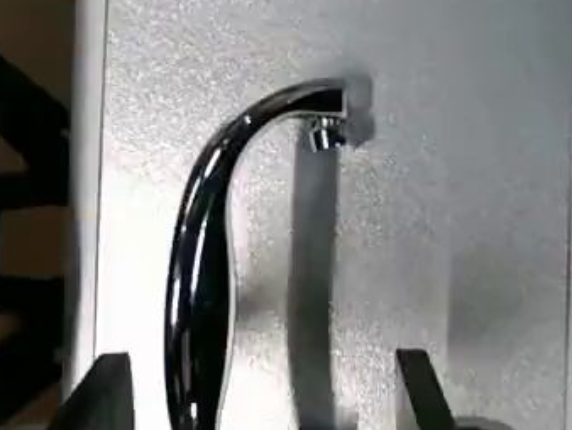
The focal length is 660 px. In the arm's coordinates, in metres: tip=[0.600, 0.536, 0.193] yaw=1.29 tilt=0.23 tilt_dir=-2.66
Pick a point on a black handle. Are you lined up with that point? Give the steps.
Black handle: at (200, 307)
Going straight down, the gripper lands at: (287, 344)
Gap right in the picture ≈ -0.017 m
Gap up in the picture ≈ 0.014 m
Picture right, in the arm's axes = (cos(yaw), sin(yaw)) = (cos(1.29), sin(1.29)) = (0.277, 0.961)
Picture up, in the arm's axes = (-sin(yaw), cos(yaw)) = (-0.961, 0.277)
Move = gap right * picture right + gap up * picture up = -0.017 * (0.277, 0.961) + 0.014 * (-0.961, 0.277) = (-0.018, -0.012) m
Goal = tip + move = (0.600, 0.536) + (-0.018, -0.012) = (0.582, 0.524) m
Distance to move = sqrt((-0.018)^2 + (-0.012)^2) = 0.022 m
Lined up (within 0.02 m)? 0.022 >= 0.02, so no
